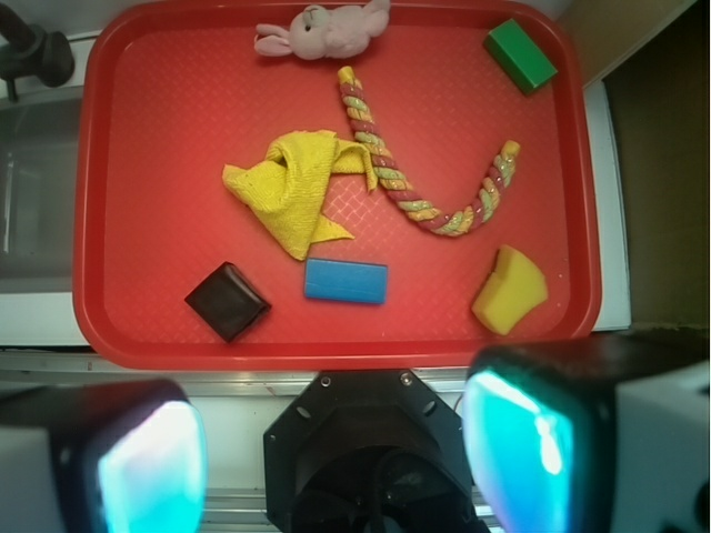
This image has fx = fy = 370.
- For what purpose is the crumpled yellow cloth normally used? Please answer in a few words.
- Wiping or cleaning surfaces
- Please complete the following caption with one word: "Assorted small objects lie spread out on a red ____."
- Tray
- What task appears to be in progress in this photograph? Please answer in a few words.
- Picking up assorted objects
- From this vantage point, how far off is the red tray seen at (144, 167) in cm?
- 28.4 centimetres or so.
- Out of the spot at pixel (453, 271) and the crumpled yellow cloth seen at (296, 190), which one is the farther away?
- The spot at pixel (453, 271) sits farther back.
